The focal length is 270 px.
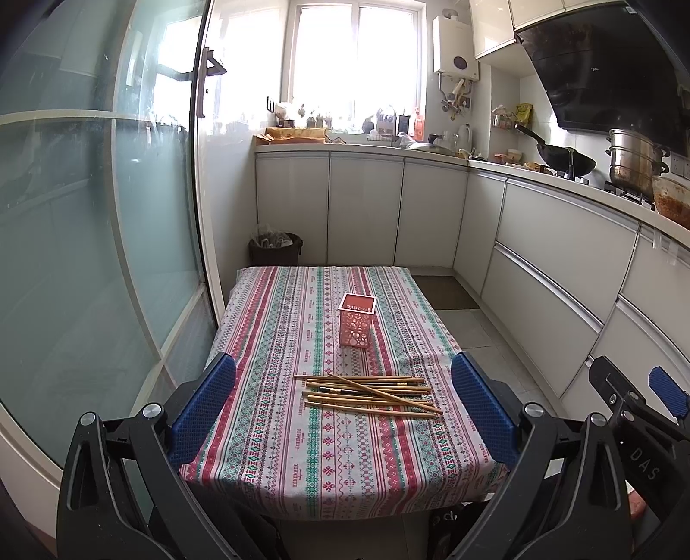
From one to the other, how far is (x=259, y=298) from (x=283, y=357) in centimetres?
26.1

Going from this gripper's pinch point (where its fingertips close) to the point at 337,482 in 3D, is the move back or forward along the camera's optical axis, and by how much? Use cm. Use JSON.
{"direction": "forward", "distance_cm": 18.5}

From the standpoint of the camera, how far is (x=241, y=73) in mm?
837

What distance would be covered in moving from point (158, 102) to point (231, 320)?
55.1 cm

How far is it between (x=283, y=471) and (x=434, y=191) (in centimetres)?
149.8

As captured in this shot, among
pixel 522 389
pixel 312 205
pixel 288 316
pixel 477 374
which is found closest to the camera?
pixel 477 374

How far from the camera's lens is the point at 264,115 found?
1351mm

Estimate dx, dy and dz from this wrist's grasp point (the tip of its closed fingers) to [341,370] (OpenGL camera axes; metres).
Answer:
(-0.007, -0.153, -0.416)

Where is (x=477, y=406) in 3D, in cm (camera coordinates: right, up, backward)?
(4.9, -4.6, -8.2)

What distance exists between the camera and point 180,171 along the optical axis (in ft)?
1.394

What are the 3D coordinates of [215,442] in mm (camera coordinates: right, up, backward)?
(-216, -269, -348)

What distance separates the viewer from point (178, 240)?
451 millimetres

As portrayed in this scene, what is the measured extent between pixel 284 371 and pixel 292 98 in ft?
6.590

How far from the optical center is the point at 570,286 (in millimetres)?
671

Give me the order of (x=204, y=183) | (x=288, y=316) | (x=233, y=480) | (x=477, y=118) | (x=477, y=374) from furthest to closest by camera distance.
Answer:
(x=477, y=118), (x=288, y=316), (x=204, y=183), (x=233, y=480), (x=477, y=374)

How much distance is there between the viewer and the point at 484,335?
1.157 m

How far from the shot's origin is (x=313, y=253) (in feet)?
5.123

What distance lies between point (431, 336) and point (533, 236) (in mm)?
670

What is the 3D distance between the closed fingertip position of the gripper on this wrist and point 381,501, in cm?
35.0

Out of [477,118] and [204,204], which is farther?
[477,118]

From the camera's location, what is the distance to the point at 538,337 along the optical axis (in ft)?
2.735

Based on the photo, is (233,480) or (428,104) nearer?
(233,480)

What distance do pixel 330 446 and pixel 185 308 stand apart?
1.274 feet

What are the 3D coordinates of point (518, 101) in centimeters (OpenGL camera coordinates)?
(128.7, 134.5, -131.2)

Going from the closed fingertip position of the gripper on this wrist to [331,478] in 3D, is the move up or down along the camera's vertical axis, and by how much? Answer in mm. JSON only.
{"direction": "down", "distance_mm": 262}

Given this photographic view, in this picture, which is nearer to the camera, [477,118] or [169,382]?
[169,382]

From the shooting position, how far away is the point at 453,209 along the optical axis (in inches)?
58.07
